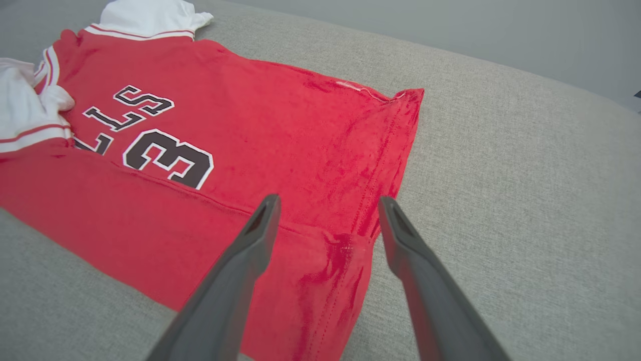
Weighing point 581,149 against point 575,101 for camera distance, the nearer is point 581,149.
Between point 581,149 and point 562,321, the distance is 17.5 cm.
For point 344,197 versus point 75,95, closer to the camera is point 344,197.
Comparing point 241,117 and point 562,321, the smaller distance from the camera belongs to point 562,321.
